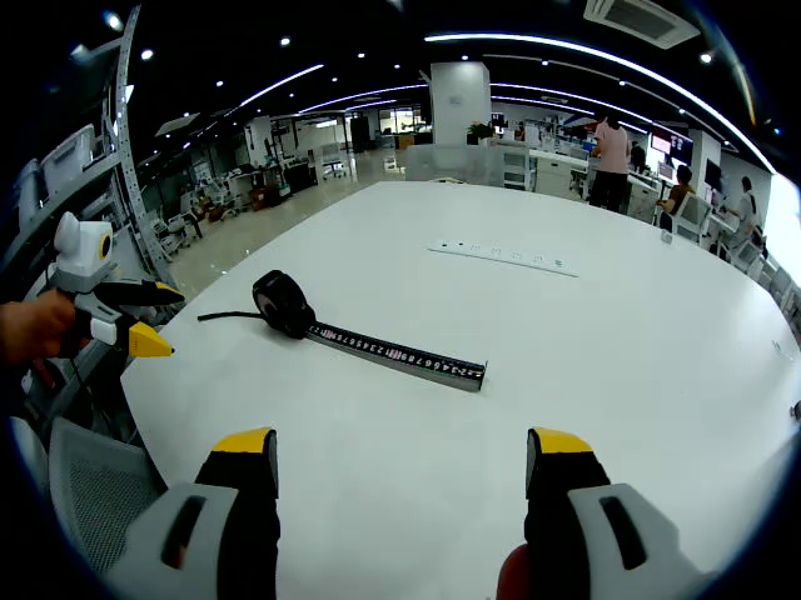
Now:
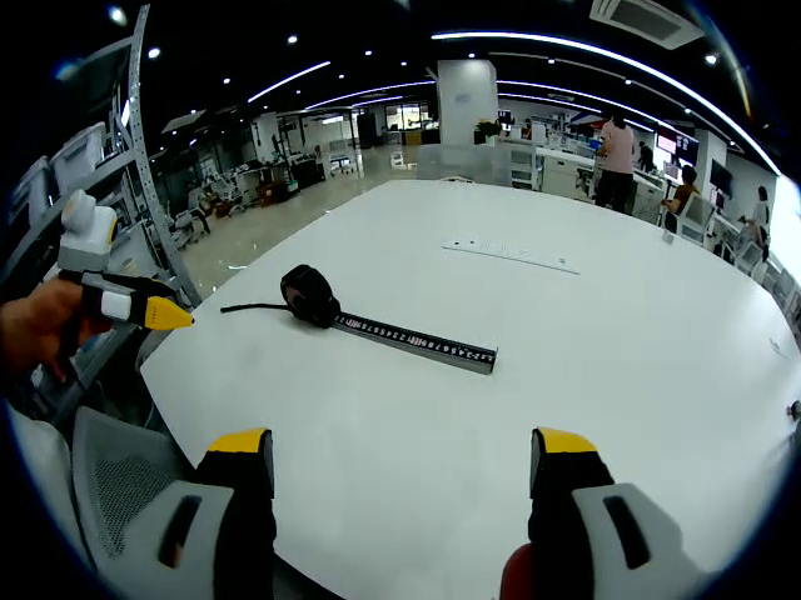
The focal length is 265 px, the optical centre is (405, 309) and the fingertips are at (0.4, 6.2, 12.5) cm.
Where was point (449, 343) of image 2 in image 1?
[432, 356]
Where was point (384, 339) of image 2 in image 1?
[361, 352]
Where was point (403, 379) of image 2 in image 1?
[381, 397]
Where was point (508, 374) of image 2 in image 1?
[499, 390]
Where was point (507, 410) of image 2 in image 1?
[498, 427]
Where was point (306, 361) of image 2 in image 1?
[280, 374]
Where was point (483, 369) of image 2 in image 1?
[471, 386]
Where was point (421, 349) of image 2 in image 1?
[400, 363]
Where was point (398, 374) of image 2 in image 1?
[379, 390]
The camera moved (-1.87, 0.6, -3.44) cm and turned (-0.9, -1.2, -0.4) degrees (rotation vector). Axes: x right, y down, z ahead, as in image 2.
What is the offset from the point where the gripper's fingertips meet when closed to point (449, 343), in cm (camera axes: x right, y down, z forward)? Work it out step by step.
Same point in image 1: (432, 356)
Lens distortion: small
Without the rotation = (432, 356) rotated by (0.9, 1.2, 0.4) degrees = (437, 352)
Disparity in x = 437 - 449 = -12 px
Pixels from centre = 437 - 405 = 32 px
Depth = (focal length * move right - pixels from centre * move ahead) / disparity = (265 * (-1.87) - 32 * (-3.44)) / (-12) = (-495.55 - (-110.08)) / (-12) = -385.47 / (-12) = 32.1 cm
Right of the camera ~ 5.5 cm
Down from the camera ~ 4.2 cm
From the fingertips = (right, down, depth) - fingertips = (5.5, 4.2, 32.1) - (0.4, 6.2, 12.5) = (5.1, -2.0, 19.6) cm
If I closed now, would that point be between the fingertips? no
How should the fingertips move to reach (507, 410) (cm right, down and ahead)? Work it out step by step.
Same point in image 1: (498, 427)
Lens distortion: too large to triangulate
Depth ~ 25.6 cm
Right of the camera ~ 11.0 cm
Down from the camera ~ 10.9 cm
From the fingertips = (right, down, depth) - fingertips = (11.0, 10.9, 25.6) - (0.4, 6.2, 12.5) = (10.6, 4.7, 13.1) cm
If I closed now, would that point be between the fingertips? no
